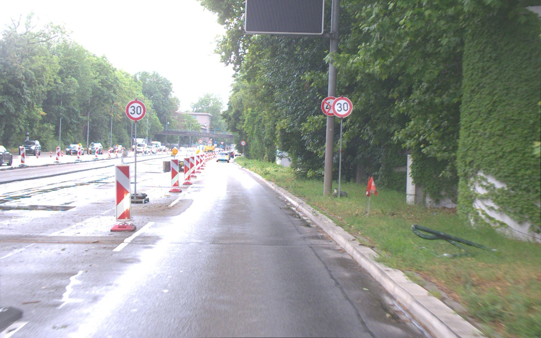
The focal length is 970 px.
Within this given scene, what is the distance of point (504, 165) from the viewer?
18.1 meters

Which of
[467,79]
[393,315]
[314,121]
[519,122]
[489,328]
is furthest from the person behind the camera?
[314,121]

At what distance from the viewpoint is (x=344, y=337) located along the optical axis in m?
8.01

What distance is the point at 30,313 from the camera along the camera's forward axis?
8.25 meters

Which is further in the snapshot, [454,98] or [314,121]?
[314,121]

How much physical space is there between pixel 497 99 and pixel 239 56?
32.6 m

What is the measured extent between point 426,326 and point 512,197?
9.99m

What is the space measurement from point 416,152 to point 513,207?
504 inches

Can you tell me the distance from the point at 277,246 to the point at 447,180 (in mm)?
11121

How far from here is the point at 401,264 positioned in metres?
11.5

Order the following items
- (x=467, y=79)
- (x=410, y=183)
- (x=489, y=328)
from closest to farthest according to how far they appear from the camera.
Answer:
(x=489, y=328) → (x=467, y=79) → (x=410, y=183)

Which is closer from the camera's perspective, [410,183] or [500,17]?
[500,17]

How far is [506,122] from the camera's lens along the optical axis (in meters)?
18.0

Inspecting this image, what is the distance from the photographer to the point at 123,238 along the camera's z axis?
16.2 metres

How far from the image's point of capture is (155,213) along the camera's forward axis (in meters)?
22.9

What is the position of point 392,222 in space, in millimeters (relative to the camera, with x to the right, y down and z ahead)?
(2424, 1113, 18958)

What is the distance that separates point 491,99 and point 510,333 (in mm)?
11524

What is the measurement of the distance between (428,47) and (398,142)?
26.5 feet

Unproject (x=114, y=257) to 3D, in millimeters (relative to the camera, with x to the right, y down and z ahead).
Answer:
(-2191, 1303, 13698)

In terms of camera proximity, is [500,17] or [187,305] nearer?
[187,305]

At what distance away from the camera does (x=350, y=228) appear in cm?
1766

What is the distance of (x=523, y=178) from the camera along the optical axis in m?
17.6

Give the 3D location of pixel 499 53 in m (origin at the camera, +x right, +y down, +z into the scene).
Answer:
(4.37, -2.11, 18.31)
